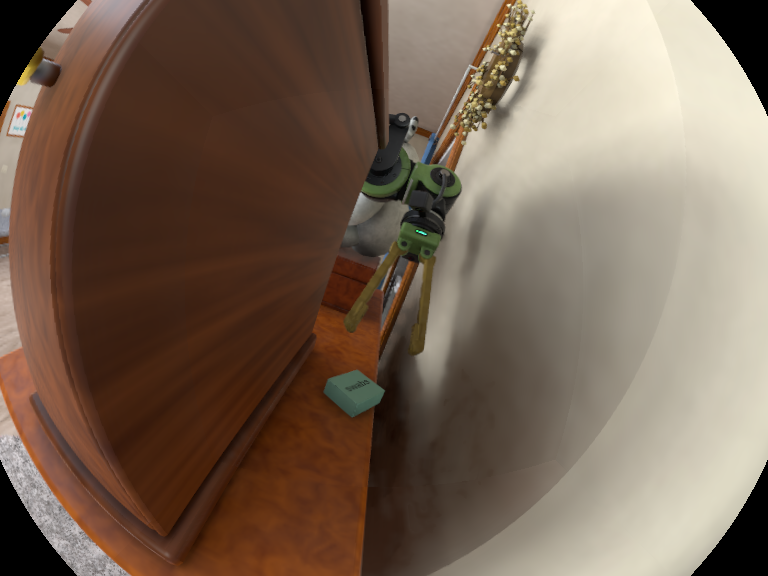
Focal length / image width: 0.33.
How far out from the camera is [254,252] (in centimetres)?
9.7

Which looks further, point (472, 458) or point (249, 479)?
point (472, 458)

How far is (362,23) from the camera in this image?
0.250 feet

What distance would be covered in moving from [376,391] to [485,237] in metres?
0.262

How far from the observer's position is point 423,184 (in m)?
0.372

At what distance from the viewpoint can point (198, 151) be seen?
4.4cm

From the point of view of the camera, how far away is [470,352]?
273 mm

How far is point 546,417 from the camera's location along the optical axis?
0.124m

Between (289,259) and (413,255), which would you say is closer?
(289,259)

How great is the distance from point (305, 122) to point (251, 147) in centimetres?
3.7

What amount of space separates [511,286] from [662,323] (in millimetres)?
169

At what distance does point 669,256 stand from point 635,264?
0.081 feet

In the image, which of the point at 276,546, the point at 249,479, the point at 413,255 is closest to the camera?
the point at 276,546

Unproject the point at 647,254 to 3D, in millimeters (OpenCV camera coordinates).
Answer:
(144, -18, 84)

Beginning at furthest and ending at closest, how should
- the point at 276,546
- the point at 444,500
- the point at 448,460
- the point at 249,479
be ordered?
1. the point at 448,460
2. the point at 444,500
3. the point at 249,479
4. the point at 276,546

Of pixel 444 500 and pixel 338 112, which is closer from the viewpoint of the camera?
pixel 338 112

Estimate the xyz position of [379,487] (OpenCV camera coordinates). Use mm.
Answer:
(-8, 348, 347)

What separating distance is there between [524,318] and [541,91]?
35.2cm

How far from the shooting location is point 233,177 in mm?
63

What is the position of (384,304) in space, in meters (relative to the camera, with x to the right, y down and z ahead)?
(0.004, 0.130, 1.989)

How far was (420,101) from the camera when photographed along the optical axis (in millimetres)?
1978

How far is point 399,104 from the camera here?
2168mm

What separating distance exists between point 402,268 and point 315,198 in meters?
1.798
